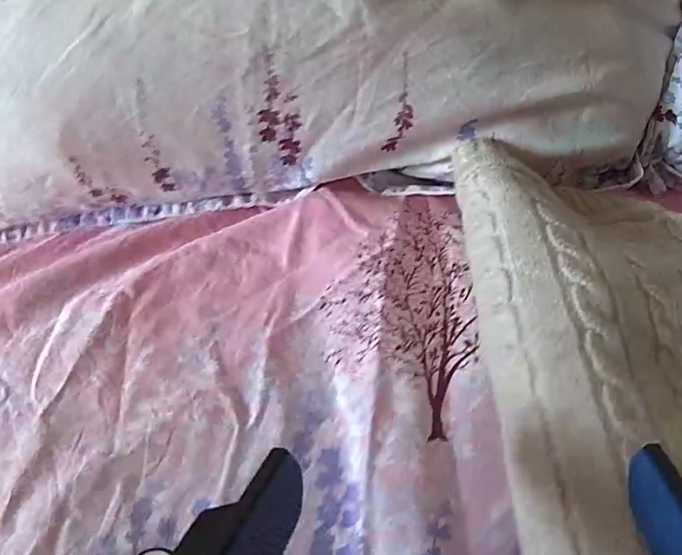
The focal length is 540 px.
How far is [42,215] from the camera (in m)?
0.269

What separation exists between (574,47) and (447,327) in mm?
146

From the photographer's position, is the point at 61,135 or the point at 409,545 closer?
the point at 409,545

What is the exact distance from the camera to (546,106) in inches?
9.22

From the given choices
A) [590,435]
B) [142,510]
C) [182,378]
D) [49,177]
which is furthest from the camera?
[49,177]

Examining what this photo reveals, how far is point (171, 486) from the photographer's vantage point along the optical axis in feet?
0.590

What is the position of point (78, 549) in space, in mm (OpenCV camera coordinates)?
(-102, 93, 161)

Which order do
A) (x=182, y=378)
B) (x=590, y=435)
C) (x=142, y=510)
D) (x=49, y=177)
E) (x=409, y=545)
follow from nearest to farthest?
(x=590, y=435) < (x=409, y=545) < (x=142, y=510) < (x=182, y=378) < (x=49, y=177)

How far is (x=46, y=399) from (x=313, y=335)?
0.127 metres

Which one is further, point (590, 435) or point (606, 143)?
point (606, 143)

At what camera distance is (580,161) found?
256 mm

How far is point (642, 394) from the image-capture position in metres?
0.125

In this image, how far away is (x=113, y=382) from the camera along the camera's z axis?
215mm

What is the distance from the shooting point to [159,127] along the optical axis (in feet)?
0.752

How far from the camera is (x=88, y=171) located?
240 mm

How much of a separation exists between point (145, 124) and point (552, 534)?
225mm

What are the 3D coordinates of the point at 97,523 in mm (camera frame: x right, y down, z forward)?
(-95, 86, 169)

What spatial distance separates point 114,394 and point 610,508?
19.2 centimetres

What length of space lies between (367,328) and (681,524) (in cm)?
16.0

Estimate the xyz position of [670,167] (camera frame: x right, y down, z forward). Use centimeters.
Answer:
(19.7, -7.3, 27.7)

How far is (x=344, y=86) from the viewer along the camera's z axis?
223mm

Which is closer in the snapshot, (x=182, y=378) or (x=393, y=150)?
(x=182, y=378)

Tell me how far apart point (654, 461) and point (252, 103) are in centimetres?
20.6
